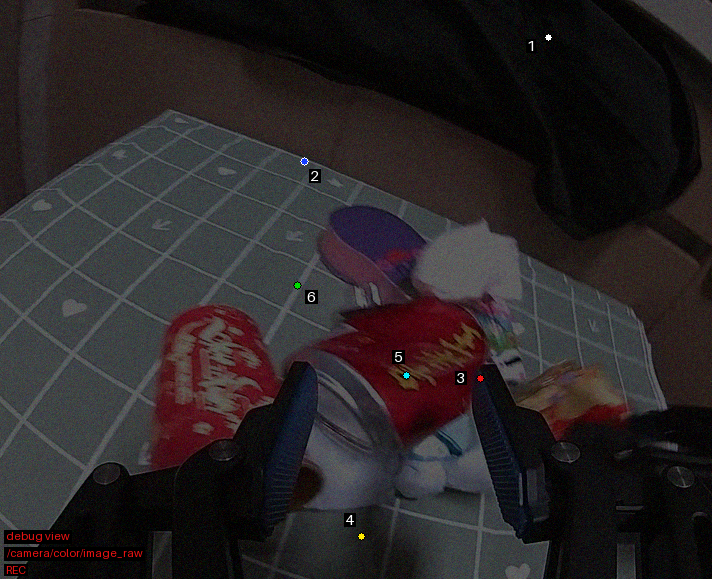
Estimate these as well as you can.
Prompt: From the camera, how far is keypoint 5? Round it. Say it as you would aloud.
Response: sixteen centimetres

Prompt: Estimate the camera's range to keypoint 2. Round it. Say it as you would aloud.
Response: forty centimetres

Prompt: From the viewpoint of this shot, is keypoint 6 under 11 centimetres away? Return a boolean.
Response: false

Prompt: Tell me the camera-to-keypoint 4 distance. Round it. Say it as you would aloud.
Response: seventeen centimetres

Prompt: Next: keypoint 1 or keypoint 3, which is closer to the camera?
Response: keypoint 3

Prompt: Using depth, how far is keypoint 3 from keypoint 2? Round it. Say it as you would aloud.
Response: thirty-four centimetres

